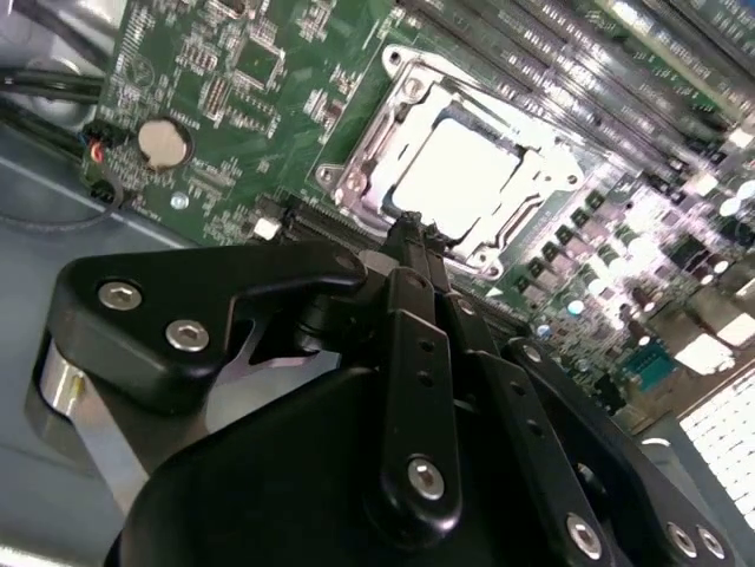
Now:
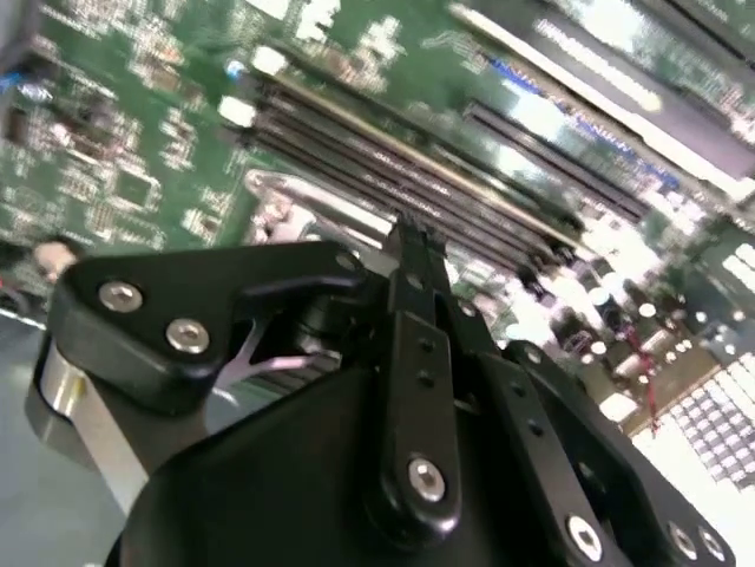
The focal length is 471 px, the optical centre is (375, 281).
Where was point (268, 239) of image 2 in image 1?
[395, 125]
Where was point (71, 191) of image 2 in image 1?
[189, 63]
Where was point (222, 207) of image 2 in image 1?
[350, 89]
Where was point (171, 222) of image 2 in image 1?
[292, 105]
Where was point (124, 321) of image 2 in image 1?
on the gripper
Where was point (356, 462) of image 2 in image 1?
on the gripper
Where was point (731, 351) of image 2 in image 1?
out of view
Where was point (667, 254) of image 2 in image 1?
out of view
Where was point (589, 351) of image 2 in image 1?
[710, 272]
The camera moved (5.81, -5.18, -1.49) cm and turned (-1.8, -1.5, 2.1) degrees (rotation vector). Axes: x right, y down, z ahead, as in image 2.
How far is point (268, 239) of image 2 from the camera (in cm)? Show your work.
In image 1: (395, 125)
Lens distortion: small
Without the rotation = (395, 125) rotated by (1.8, 1.5, -2.1) degrees = (402, 107)
Parallax in x = 402 - 268 = 134 px
Pixels from centre = 402 - 375 = 27 px
Depth = (focal length · move right - pixels from centre · move ahead) / parallax = (471 · 5.81 - 27 · (-1.49)) / 134 = (2736.51 - (-40.23)) / 134 = 2776.74 / 134 = 20.7 cm
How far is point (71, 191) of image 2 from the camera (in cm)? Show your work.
In image 1: (189, 63)
Lens distortion: small
Without the rotation = (189, 63) rotated by (1.8, 1.5, -2.1) degrees = (192, 54)
Parallax in y = 54 - 191 = -137 px
Pixels from centre = 54 - 281 = -227 px
Depth = (focal length · move down - pixels from centre · move ahead) / parallax = (471 · (-5.18) - (-227) · (-1.49)) / (-137) = (-2439.78 - 338.23) / (-137) = -2778.01 / (-137) = 20.3 cm
